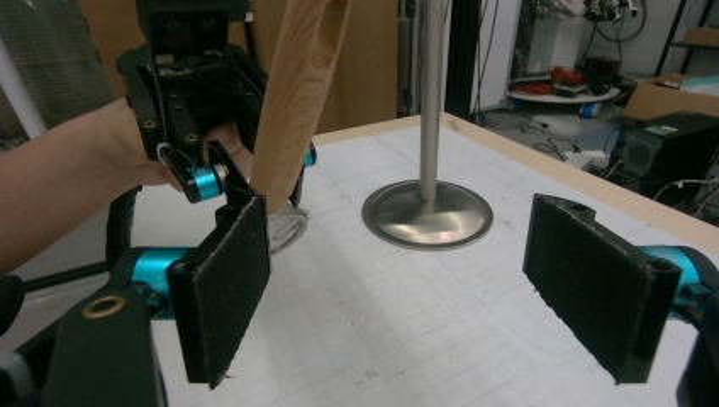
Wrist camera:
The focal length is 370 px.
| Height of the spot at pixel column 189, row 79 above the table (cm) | 18.8 |
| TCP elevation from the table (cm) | 16.7 |
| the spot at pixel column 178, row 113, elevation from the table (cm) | 17.6 |
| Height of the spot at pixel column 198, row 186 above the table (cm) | 15.3 |
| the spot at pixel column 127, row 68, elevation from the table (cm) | 19.6 |
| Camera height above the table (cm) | 22.9 |
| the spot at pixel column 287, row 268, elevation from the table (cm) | 0.0 |
